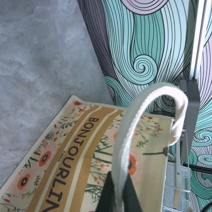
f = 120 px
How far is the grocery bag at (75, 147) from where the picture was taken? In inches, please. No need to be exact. 10
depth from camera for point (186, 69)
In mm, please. 460
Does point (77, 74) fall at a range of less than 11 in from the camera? no
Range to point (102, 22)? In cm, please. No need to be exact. 48
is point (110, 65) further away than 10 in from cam yes
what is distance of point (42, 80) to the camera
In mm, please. 331
